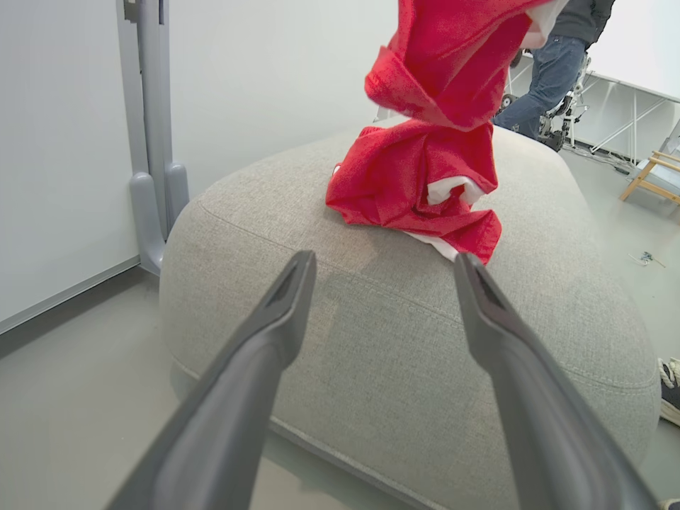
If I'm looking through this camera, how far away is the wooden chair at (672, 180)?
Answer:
70.5 inches
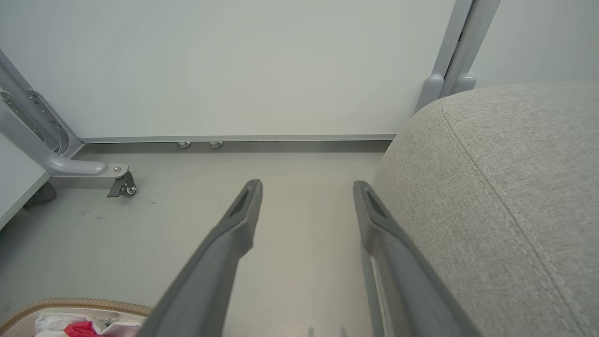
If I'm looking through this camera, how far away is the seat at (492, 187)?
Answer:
6.5 inches
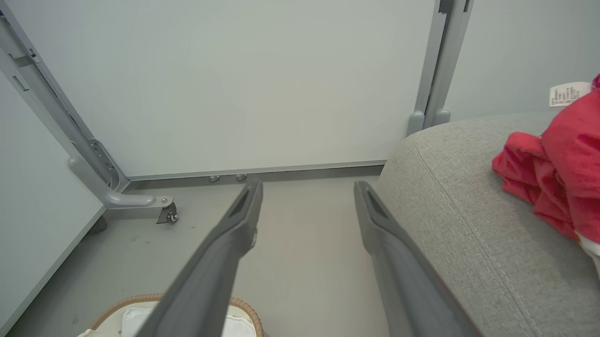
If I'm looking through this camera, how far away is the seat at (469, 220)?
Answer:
9.3 inches
